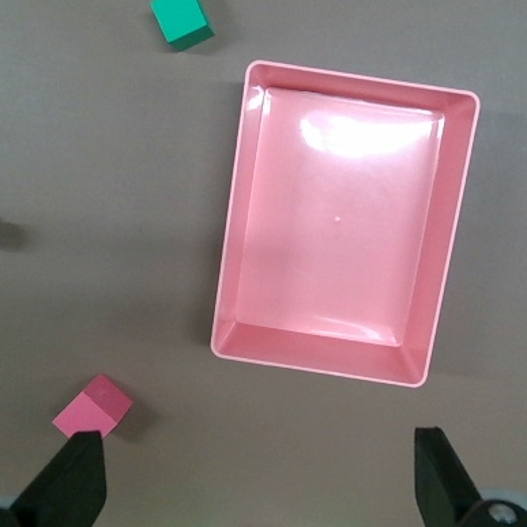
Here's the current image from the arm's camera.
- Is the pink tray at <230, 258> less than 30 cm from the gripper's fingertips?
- No.
